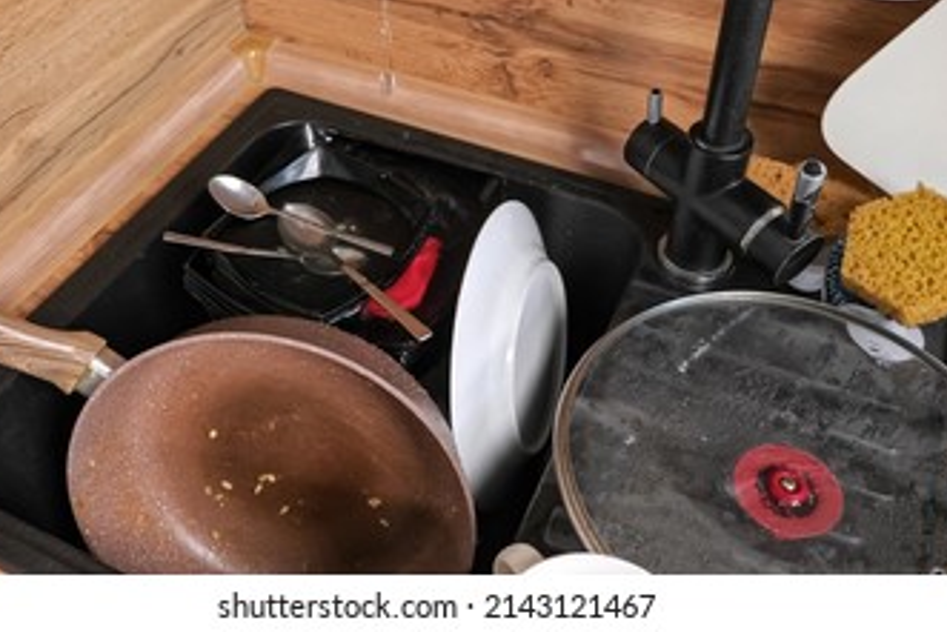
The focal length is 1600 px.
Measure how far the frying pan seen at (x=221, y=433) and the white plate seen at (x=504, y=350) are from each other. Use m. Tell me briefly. Somewhere around 0.171 meters.
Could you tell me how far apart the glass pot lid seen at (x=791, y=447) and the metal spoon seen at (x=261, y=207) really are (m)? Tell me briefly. 0.377 meters
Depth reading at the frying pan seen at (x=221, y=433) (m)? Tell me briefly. Close to 0.920 meters.
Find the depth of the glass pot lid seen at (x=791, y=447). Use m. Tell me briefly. It's roughly 0.856 meters from the lens.
